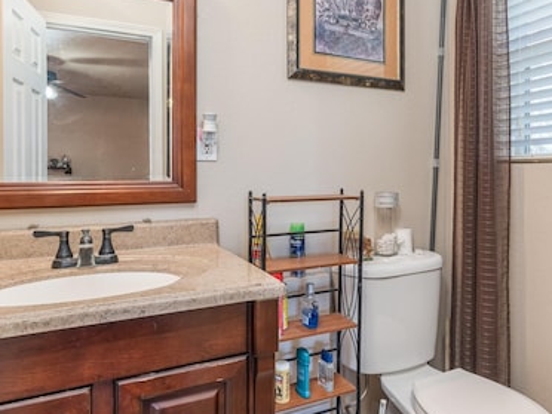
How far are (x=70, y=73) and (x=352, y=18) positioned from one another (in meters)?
1.02

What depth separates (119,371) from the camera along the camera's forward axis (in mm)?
853

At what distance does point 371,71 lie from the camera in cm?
165

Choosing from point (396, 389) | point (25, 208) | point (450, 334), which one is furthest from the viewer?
point (450, 334)

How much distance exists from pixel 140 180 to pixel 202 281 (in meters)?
0.52

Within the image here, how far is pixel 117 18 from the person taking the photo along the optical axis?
1298mm

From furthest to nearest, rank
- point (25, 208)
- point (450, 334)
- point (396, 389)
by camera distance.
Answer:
1. point (450, 334)
2. point (396, 389)
3. point (25, 208)

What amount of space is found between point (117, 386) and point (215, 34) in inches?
42.2

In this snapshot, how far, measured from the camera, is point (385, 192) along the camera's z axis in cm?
171

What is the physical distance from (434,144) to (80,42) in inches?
54.8

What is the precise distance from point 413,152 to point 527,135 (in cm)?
44

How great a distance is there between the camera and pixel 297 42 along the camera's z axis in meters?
1.51

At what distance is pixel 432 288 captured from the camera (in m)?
1.57

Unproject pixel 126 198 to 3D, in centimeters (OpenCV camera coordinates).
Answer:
(-44, -3, 132)

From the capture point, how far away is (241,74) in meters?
1.45

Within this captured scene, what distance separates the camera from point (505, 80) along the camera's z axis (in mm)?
1469

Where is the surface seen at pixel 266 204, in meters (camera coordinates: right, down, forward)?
(-0.03, -0.01, 1.39)

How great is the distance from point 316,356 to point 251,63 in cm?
108

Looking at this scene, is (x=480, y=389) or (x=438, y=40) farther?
(x=438, y=40)

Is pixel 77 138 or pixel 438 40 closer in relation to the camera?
pixel 77 138

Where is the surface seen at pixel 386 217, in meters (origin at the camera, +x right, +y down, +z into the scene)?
(0.46, 0.04, 1.73)

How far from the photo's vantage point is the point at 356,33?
5.31 feet
